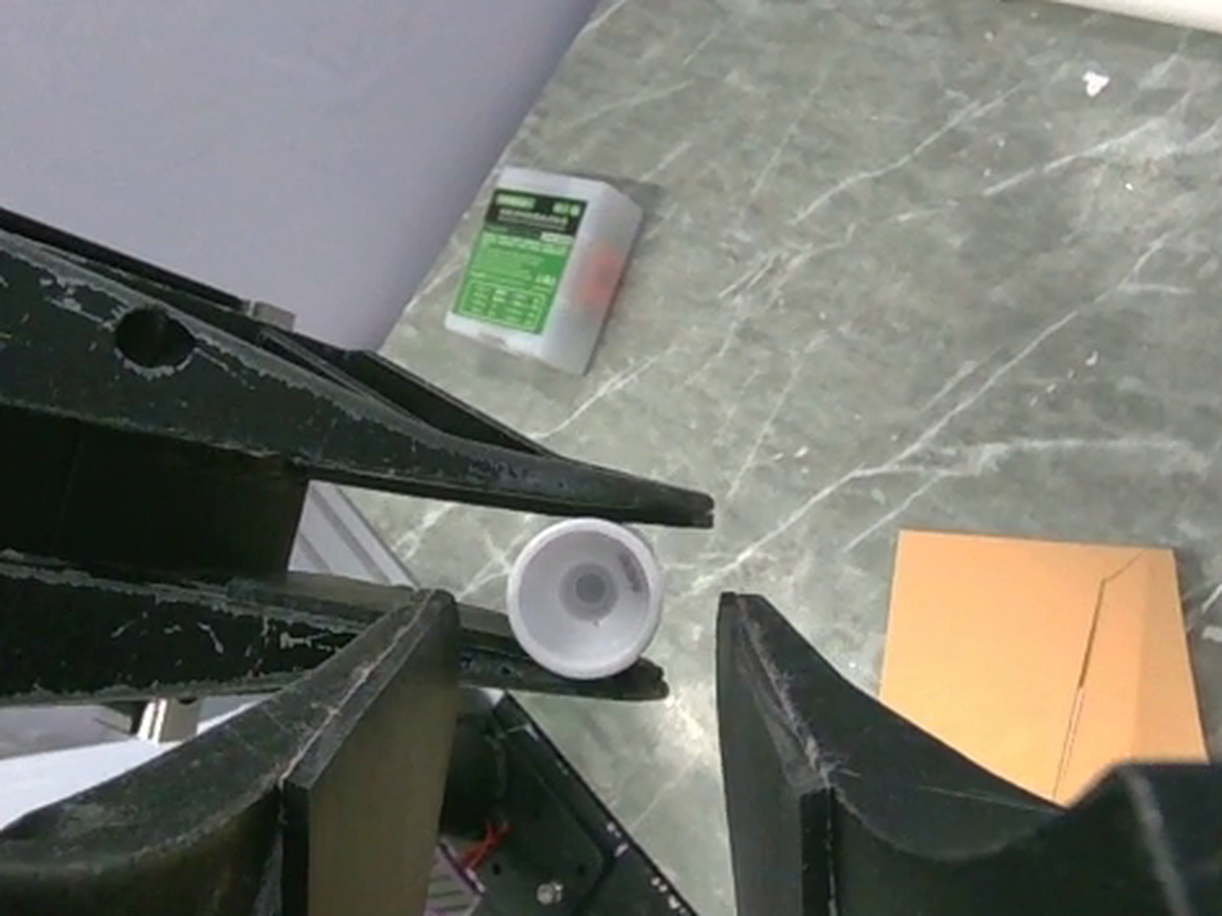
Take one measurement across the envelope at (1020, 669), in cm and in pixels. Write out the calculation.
True size ≈ 13.1 cm
Edge pixels: (882, 659), (1192, 682)
Size in pixels = √((1192 − 882)² + (682 − 659)²) = 311 px
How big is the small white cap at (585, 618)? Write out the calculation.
True size ≈ 2.1 cm
Edge pixels: (585, 520), (585, 678)
Size in pixels = 678 − 520 = 158 px
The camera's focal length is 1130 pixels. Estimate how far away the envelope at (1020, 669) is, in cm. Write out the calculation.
Depth = focal length × true size ÷ size in pixels = 1130 × 13.1 ÷ 311 = 47.6 cm
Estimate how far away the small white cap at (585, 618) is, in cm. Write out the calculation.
Depth = focal length × true size ÷ size in pixels = 1130 × 2.1 ÷ 158 = 15.0 cm
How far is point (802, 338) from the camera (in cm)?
58.7
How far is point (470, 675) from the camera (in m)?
0.159
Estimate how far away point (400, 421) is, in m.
0.154
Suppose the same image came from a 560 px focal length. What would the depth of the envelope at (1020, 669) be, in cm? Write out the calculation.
Depth = focal length × true size ÷ size in pixels = 560 × 13.1 ÷ 311 = 23.6 cm
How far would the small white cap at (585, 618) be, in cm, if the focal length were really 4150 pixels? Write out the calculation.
Depth = focal length × true size ÷ size in pixels = 4150 × 2.1 ÷ 158 = 55.2 cm
